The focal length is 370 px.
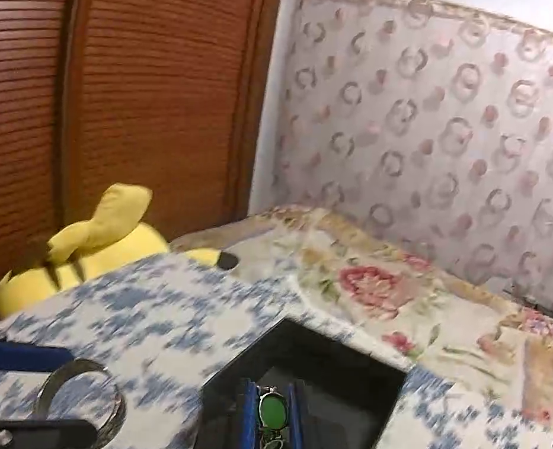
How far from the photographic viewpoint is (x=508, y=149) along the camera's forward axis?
5.493 ft

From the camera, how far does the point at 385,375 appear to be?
0.954ft

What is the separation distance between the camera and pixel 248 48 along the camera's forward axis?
1260mm

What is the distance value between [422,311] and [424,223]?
42.49 inches

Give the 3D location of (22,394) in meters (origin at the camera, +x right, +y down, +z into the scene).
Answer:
(-0.239, 0.143, 0.251)

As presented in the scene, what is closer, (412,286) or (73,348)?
(73,348)

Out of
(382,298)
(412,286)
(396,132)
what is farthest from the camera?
(396,132)

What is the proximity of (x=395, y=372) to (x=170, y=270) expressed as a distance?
1.129ft

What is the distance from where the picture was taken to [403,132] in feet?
6.471

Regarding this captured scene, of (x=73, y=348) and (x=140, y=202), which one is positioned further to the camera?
(x=140, y=202)

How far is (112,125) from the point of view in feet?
2.970

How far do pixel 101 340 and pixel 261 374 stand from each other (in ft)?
0.581

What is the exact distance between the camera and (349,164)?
218.3 cm

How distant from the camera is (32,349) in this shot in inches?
6.67

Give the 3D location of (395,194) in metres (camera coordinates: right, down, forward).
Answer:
(0.693, -0.194, 2.071)

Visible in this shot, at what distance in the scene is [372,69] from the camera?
1974 mm

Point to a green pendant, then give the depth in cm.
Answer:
[271,411], 10.3 cm

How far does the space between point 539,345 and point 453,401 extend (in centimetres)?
93.7
